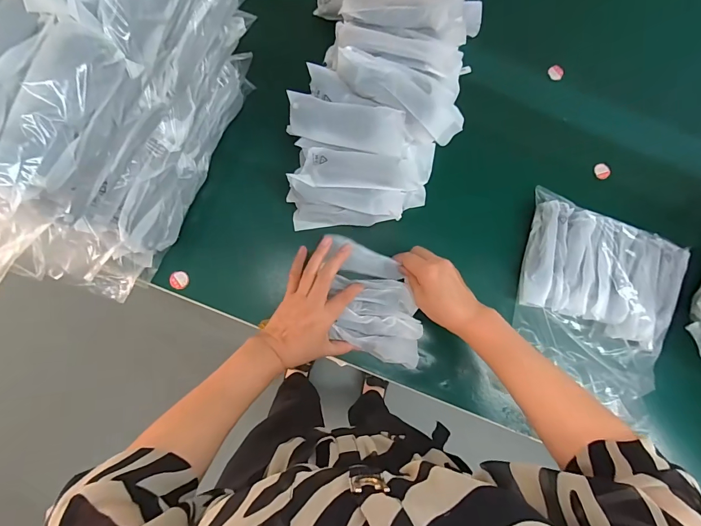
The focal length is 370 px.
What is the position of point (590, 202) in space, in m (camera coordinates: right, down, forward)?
(0.382, -0.096, 0.592)

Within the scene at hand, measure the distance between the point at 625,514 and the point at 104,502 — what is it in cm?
38.0

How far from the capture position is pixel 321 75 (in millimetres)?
458

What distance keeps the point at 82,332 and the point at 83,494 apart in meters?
1.611

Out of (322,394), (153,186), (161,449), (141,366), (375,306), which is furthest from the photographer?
(141,366)

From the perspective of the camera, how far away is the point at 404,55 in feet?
1.524

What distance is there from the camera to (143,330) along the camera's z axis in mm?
1757

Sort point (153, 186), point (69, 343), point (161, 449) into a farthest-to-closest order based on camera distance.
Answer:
point (69, 343), point (153, 186), point (161, 449)

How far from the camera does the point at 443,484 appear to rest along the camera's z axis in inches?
10.00

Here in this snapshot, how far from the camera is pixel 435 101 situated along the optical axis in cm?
44.8

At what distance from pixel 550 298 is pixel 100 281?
1.867 feet

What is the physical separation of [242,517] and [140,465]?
13.7cm

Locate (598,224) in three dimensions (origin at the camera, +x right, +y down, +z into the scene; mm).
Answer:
(350, -54, 523)

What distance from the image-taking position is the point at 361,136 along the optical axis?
18.27 inches

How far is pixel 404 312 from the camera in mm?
495

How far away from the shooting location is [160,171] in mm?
390

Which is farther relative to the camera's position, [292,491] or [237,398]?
[237,398]

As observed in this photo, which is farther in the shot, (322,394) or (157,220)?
(322,394)

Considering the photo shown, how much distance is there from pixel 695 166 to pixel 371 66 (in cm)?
55.8

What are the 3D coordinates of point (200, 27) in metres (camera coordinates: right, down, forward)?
(-0.138, -0.216, 0.340)

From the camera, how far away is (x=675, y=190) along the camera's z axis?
23.77 inches

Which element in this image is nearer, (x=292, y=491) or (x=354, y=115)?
(x=292, y=491)

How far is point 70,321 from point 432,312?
166.7 cm
